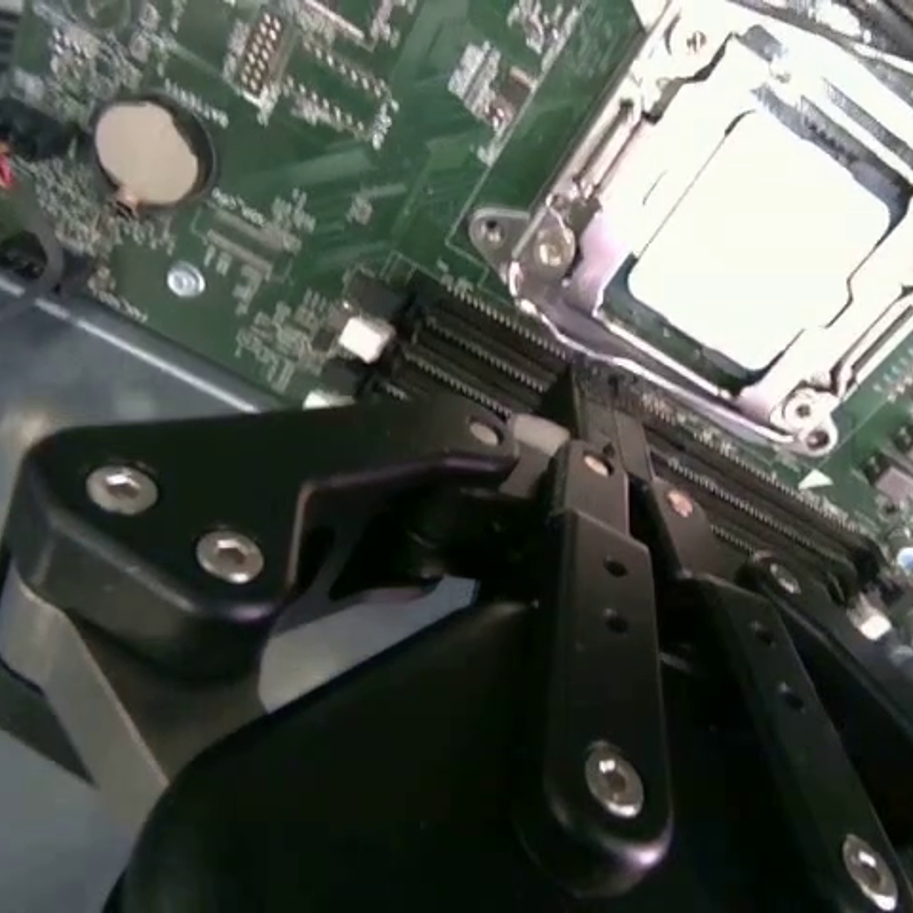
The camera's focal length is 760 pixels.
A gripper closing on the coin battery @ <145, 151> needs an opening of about two centimetres.
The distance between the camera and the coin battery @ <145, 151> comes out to fifteen centimetres.
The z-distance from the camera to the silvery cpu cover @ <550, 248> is sixteen centimetres.
